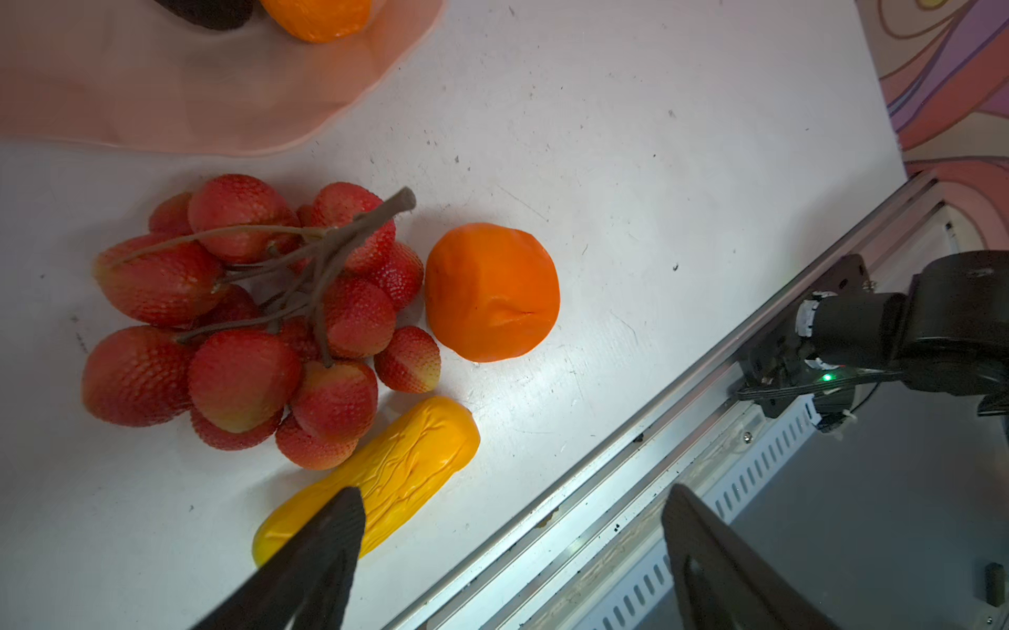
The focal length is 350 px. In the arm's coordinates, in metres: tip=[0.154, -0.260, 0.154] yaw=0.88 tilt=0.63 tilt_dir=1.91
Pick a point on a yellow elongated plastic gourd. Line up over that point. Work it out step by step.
Yellow elongated plastic gourd: at (393, 463)
Going straight down, the gripper lands at: (435, 422)
Gap right in the image ≈ -0.022 m
Gap up in the image ≈ -0.018 m
Image right, in the arm's axes = (cos(yaw), sin(yaw)) = (cos(0.88), sin(0.88)) = (0.637, 0.771)
Image up, in the arm's axes = (-sin(yaw), cos(yaw)) = (-0.771, 0.637)
Move = gap right * image right + gap up * image up = -0.022 * (0.637, 0.771) + (-0.018) * (-0.771, 0.637) = (0.000, -0.028) m
Target = tip + move = (0.154, -0.260) + (0.000, -0.028) = (0.154, -0.288) m
Length of the move = sqrt(0.000^2 + (-0.028)^2) = 0.028 m
Lined up before the move (within 0.02 m)? 0.028 >= 0.02, so no
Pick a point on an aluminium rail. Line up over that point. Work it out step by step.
Aluminium rail: at (655, 431)
Going straight down, the gripper lands at: (435, 422)
Gap right in the image ≈ 0.188 m
Gap up in the image ≈ -0.029 m
Image right, in the arm's axes = (cos(yaw), sin(yaw)) = (cos(0.88), sin(0.88)) = (0.637, 0.771)
Image up, in the arm's axes = (-sin(yaw), cos(yaw)) = (-0.771, 0.637)
Move = gap right * image right + gap up * image up = 0.188 * (0.637, 0.771) + (-0.029) * (-0.771, 0.637) = (0.142, 0.126) m
Target = tip + move = (0.154, -0.260) + (0.142, 0.126) = (0.296, -0.134) m
Length of the move = sqrt(0.142^2 + 0.126^2) = 0.190 m
Lined up before the move (within 0.02 m)? 0.190 >= 0.02, so no
